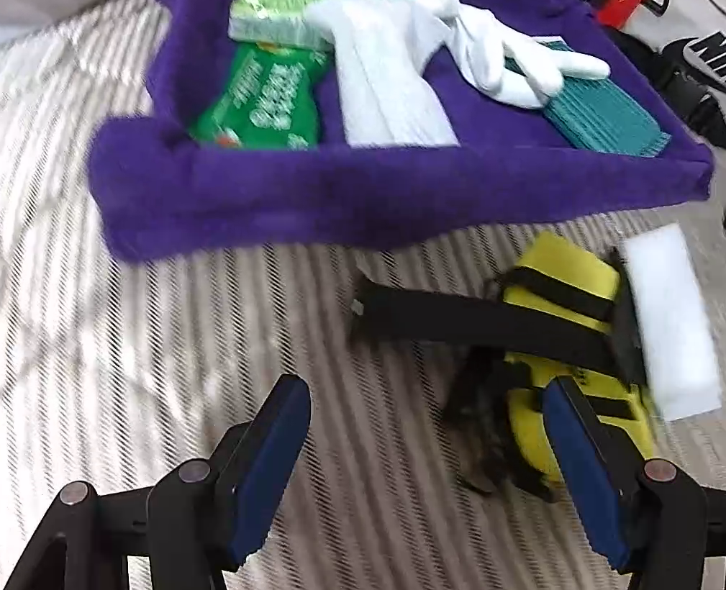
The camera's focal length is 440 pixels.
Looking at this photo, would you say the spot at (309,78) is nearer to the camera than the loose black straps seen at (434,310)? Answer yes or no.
No
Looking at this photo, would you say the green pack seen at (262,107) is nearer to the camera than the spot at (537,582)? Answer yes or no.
No
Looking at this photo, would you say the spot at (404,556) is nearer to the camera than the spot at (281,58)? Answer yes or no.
Yes
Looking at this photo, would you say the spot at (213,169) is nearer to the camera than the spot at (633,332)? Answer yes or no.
Yes
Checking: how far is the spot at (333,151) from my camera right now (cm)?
15 centimetres
